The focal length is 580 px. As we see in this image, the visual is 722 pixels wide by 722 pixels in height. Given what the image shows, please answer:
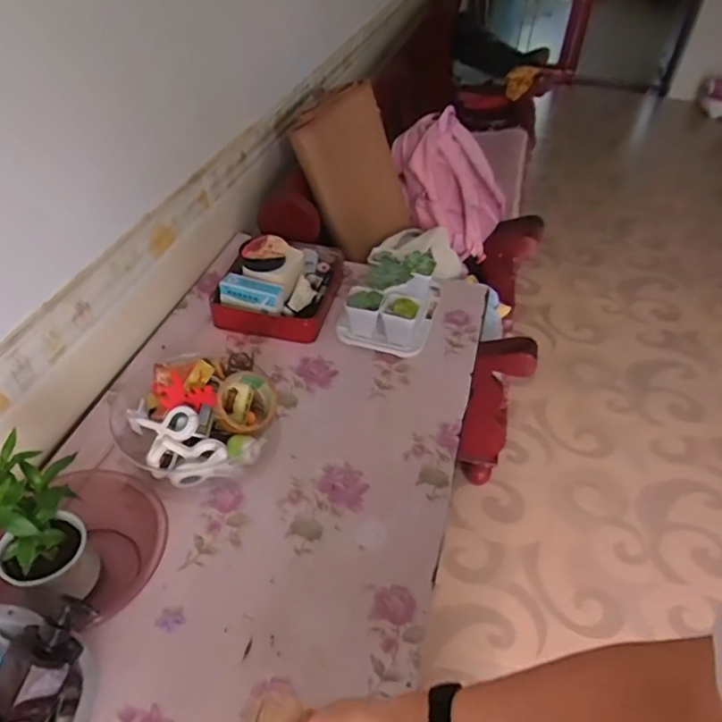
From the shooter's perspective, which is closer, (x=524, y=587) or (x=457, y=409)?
(x=457, y=409)

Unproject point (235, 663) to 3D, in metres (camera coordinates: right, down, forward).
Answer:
(-0.148, 0.357, 0.686)

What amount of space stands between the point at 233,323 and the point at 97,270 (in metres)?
0.268

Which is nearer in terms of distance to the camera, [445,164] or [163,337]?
[163,337]

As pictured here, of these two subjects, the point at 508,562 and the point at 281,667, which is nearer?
the point at 281,667

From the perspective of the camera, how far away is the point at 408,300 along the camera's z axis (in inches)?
42.70

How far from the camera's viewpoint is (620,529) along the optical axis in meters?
1.660

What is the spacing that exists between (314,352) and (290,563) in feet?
1.349

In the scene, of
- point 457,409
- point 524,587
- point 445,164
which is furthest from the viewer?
point 445,164

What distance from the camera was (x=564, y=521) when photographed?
1672 millimetres

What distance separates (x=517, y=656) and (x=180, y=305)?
1136mm

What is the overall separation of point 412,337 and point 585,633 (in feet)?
3.026

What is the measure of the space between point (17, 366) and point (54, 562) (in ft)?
0.866

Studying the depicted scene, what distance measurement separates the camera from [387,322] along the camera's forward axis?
1072 millimetres

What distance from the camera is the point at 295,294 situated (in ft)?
3.687

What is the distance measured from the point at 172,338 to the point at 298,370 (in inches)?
9.50

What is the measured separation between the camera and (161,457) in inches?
32.79

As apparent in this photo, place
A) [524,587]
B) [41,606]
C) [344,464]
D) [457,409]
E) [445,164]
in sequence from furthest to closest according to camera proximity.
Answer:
[445,164], [524,587], [457,409], [344,464], [41,606]

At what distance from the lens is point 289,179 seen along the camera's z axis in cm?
142.5

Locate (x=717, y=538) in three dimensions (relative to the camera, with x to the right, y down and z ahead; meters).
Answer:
(0.995, 0.495, 1.625)

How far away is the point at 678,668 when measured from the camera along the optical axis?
396 mm

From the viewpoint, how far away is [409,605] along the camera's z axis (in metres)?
0.744

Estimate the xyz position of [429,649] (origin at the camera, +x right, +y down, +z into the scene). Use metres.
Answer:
(0.164, 0.690, 1.393)
